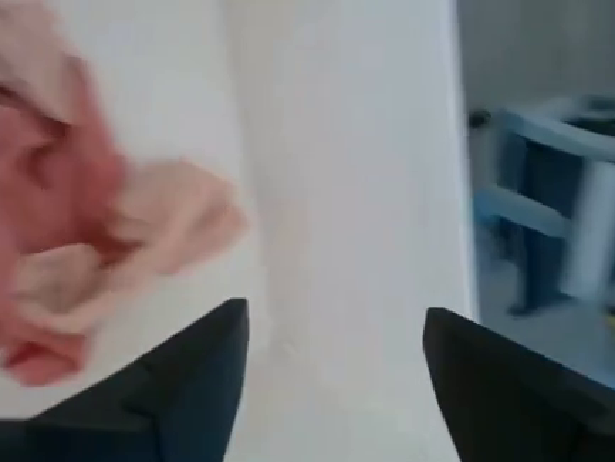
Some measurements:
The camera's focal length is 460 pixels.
**Give me the range from the camera to the pink garment at [23, 243].**
299 mm

**Before grasping the pink garment at [23, 243], should you move the gripper right?**
No

